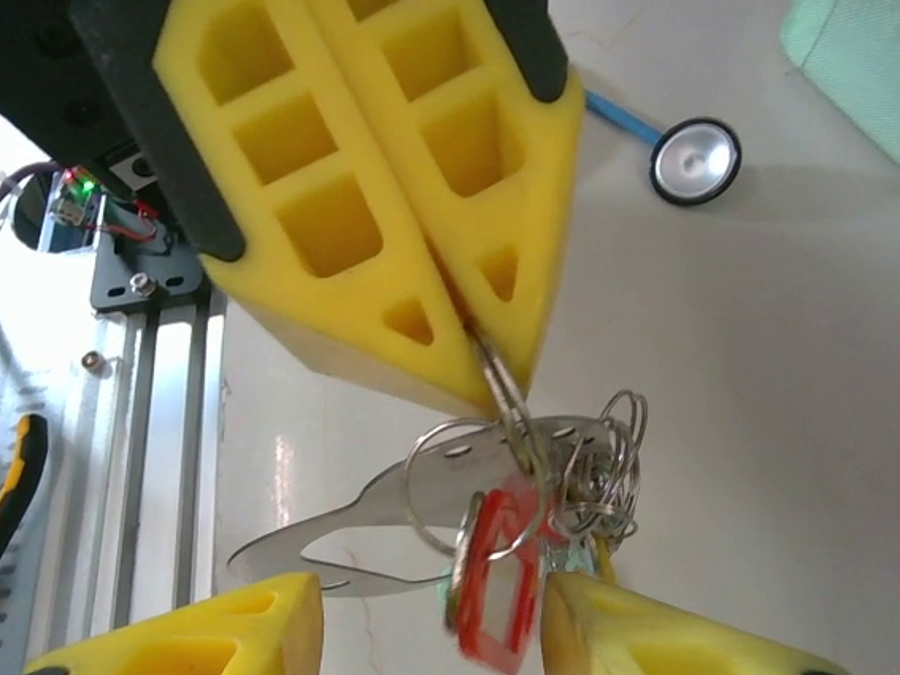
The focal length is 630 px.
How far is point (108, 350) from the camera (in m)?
0.347
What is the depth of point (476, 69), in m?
0.077
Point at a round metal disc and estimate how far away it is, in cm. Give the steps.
Location: (697, 158)
Opposite edges: (651, 161), (740, 161)
Apparent size = 740 - 651 = 89 px
Physical size ≈ 4.4 cm
Distance = focal length * physical size / apparent size = 630 * 4.4 / 89 = 31.1 cm
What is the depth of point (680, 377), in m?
0.294
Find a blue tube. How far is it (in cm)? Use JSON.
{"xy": [597, 104], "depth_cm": 36.6}
